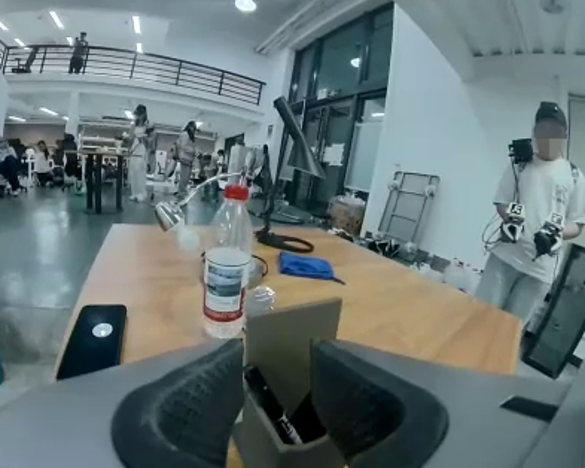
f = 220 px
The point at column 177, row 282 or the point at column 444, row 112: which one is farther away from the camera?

the point at column 444, row 112

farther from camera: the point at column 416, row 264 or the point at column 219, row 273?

the point at column 416, row 264

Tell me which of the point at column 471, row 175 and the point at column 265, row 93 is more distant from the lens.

the point at column 265, row 93

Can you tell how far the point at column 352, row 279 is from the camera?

0.6 metres

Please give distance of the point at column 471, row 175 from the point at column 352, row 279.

2.6 metres

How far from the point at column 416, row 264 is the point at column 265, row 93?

5.7 metres

